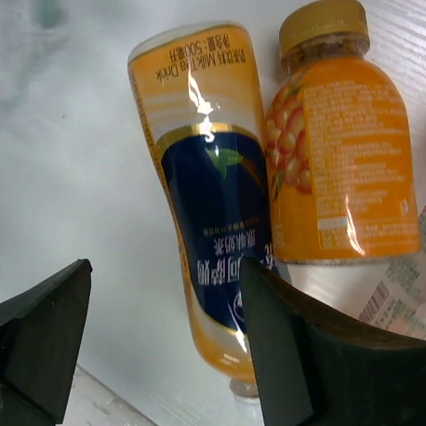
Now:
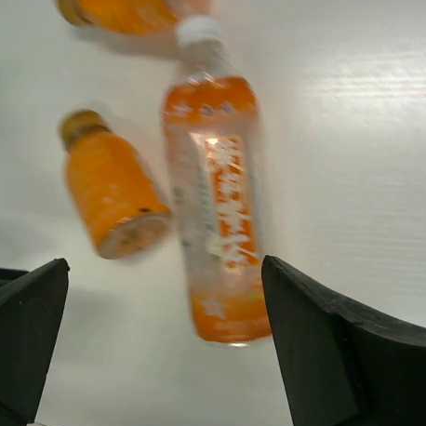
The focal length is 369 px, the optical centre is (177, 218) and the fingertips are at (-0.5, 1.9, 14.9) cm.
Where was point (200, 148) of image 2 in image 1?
out of view
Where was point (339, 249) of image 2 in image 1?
out of view
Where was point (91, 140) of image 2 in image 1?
[353, 68]
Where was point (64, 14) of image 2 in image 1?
out of view
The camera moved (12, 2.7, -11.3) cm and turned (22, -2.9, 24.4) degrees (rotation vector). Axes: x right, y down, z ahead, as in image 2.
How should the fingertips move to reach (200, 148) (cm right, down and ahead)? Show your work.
Same point in image 1: out of view, so can't triangulate
Depth by eye ≈ 23.3 cm
Right of the camera = (x - centre x) * depth / focal length = (200 - 177) * 23.3 / 369 = 1.5 cm
Down from the camera = (y - centre y) * depth / focal length = (148 - 218) * 23.3 / 369 = -4.4 cm
From the fingertips = (right, down, depth) - fingertips = (1.5, -4.4, 23.3) - (-0.5, 1.9, 14.9) = (2.0, -6.3, 8.4) cm
Between the fingers? no
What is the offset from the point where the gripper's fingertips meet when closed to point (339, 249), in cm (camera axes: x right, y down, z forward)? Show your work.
Same point in image 1: out of view, so can't triangulate
Depth by eye ≈ 26.0 cm
Right of the camera = (x - centre x) * depth / focal length = (339 - 177) * 26.0 / 369 = 11.4 cm
Down from the camera = (y - centre y) * depth / focal length = (249 - 218) * 26.0 / 369 = 2.2 cm
From the fingertips = (right, down, depth) - fingertips = (11.4, 2.2, 26.0) - (-0.5, 1.9, 14.9) = (11.9, 0.3, 11.1) cm
Between the fingers? no
